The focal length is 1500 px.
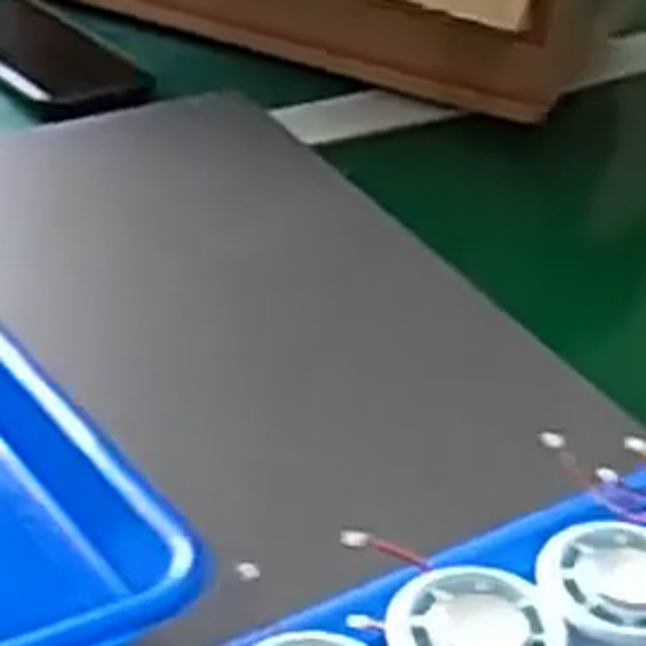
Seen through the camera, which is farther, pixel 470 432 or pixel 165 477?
pixel 165 477

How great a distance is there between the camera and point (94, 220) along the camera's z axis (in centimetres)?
84.9

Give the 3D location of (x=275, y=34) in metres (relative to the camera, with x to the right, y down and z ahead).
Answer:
(-0.029, -0.176, 0.916)

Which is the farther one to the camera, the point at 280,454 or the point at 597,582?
the point at 280,454

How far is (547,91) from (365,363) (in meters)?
0.226

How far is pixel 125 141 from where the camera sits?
0.847 metres

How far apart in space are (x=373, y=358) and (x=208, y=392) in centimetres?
10.7

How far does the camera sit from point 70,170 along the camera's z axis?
85.3cm

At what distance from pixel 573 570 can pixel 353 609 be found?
79 millimetres

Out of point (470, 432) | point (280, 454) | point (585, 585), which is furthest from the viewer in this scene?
point (280, 454)

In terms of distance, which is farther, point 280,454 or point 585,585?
point 280,454

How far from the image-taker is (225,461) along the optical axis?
81.9cm

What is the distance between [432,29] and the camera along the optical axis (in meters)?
0.867

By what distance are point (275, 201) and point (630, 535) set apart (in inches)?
13.49

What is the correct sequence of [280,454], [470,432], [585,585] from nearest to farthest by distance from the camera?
1. [585,585]
2. [470,432]
3. [280,454]

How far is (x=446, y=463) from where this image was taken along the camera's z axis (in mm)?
726

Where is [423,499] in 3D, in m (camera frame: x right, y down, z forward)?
(0.049, 0.087, 0.736)

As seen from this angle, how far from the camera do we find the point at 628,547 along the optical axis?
1.717 feet

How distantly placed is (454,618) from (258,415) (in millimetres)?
336

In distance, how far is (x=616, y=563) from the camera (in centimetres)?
51.3

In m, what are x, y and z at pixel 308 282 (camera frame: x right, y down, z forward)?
(-0.007, -0.022, 0.799)

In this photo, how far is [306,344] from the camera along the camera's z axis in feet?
2.635

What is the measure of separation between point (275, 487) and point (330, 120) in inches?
10.08
